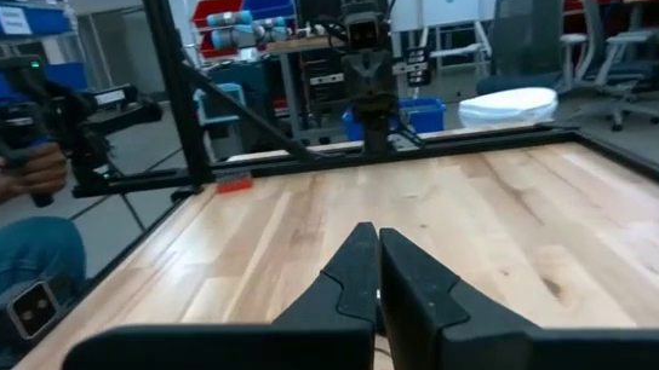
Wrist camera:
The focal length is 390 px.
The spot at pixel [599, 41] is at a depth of 3.013 m.
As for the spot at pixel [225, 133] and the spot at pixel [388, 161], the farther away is the spot at pixel [225, 133].
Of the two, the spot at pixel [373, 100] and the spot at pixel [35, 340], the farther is the spot at pixel [373, 100].
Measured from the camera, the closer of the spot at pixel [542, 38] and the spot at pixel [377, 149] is the spot at pixel [377, 149].
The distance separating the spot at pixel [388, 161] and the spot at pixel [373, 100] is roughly 0.120 m.
